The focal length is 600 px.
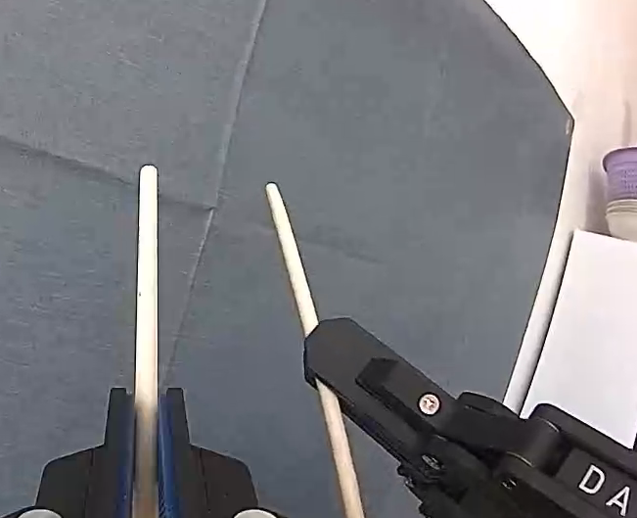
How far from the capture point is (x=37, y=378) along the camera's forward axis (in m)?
0.303

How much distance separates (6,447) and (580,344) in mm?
778

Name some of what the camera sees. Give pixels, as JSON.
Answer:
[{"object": "pale chopstick", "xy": [148, 287]}]

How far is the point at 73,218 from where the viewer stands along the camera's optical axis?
0.302m

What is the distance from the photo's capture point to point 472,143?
0.596 meters

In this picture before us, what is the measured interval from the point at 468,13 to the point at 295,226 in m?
0.306

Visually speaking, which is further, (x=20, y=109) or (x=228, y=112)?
(x=228, y=112)

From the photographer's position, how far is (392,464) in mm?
617

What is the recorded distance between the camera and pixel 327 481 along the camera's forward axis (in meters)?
0.531

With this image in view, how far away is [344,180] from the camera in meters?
0.458

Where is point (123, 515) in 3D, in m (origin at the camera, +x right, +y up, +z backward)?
(-0.027, -0.039, -0.081)

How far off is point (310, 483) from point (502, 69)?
1.525 feet

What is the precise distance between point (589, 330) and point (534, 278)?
132 millimetres

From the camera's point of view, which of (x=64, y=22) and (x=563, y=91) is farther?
(x=563, y=91)

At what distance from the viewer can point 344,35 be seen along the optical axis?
43.1 cm

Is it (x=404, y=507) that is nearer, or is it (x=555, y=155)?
(x=404, y=507)

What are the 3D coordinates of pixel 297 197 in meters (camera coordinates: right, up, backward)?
(-0.014, 0.043, -0.424)

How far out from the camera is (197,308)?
0.375m
